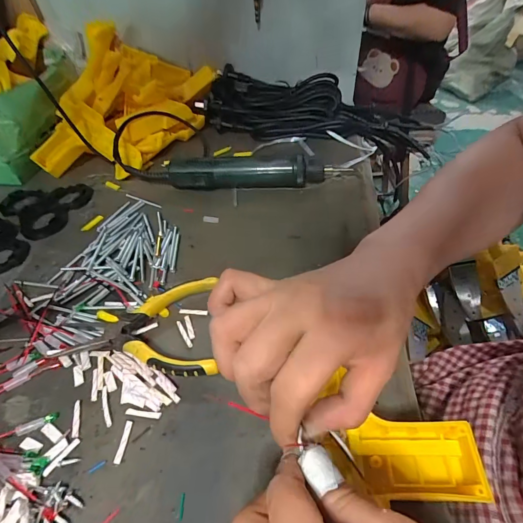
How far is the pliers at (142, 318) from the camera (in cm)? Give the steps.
Opposite edges: (49, 355), (217, 279)
True span across the line of sight ~ 16.9 cm
Span in the image = sqrt((217 - 49)**2 + (355 - 279)**2) = 184 px
Focal length ~ 340 px
Distance = focal length * true span / span in the image = 340 * 16.9 / 184 = 31.2 cm
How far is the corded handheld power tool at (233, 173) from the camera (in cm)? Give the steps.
Opposite edges: (139, 177), (350, 171)
True span across the line of sight ~ 28.7 cm
Span in the image = sqrt((350 - 139)**2 + (177 - 171)**2) = 211 px
Distance = focal length * true span / span in the image = 340 * 28.7 / 211 = 46.2 cm
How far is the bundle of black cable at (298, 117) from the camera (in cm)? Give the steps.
Opposite edges: (196, 102), (433, 128)
True span across the line of sight ~ 41.6 cm
Span in the image = sqrt((433 - 196)**2 + (128 - 102)**2) = 238 px
Distance = focal length * true span / span in the image = 340 * 41.6 / 238 = 59.4 cm
